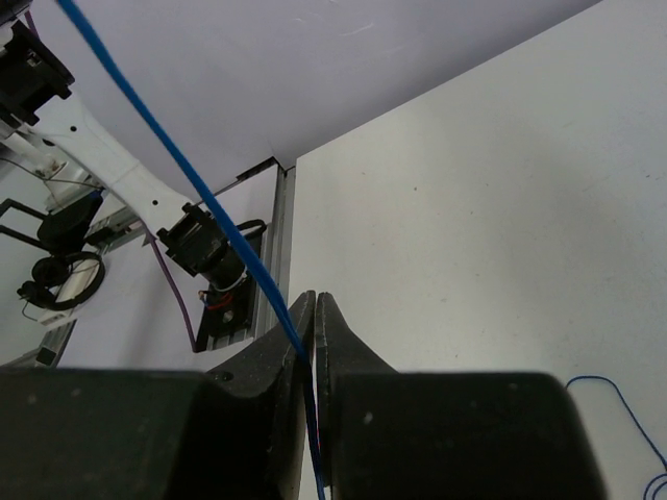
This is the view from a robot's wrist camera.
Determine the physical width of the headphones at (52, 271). Something like 7.2 in.
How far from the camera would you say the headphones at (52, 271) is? 37.3 in, roughly.
